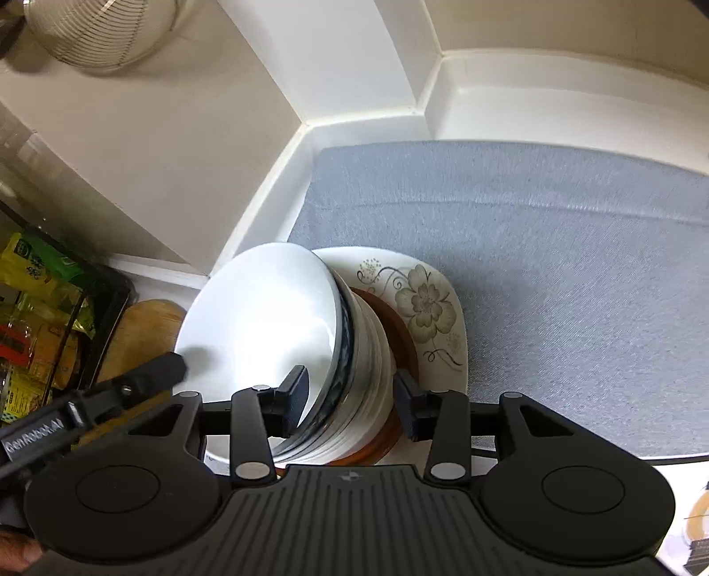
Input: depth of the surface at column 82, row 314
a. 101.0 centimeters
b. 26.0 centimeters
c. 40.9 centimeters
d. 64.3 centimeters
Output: c
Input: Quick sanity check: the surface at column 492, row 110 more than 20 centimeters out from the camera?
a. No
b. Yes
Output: b
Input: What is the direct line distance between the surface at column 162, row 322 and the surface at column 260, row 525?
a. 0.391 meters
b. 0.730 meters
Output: a
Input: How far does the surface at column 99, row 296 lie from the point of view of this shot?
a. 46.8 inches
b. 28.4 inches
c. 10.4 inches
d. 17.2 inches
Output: d
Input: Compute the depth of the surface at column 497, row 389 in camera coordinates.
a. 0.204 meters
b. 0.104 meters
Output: a
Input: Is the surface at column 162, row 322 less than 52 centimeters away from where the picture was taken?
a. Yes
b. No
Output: a
